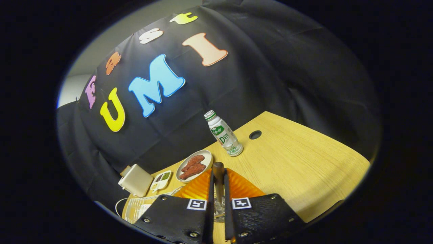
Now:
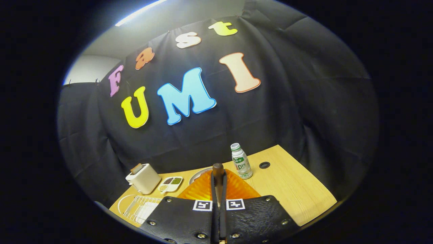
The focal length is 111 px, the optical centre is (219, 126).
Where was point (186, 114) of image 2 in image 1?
[159, 101]
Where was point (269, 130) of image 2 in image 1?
[250, 97]
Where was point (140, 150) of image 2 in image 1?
[128, 153]
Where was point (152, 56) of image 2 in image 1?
[119, 58]
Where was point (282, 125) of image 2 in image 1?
[264, 91]
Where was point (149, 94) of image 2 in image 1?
[121, 93]
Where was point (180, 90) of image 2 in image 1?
[148, 80]
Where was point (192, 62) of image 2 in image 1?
[157, 52]
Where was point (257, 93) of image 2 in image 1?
[226, 63]
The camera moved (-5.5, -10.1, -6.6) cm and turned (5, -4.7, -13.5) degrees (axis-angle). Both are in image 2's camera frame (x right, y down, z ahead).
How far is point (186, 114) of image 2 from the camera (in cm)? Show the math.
Same point in image 1: (159, 101)
Lens distortion: too large to triangulate
Depth: about 67.0 cm
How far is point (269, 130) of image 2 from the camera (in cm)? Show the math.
Same point in image 1: (250, 97)
Lens distortion: too large to triangulate
Depth: about 64.9 cm
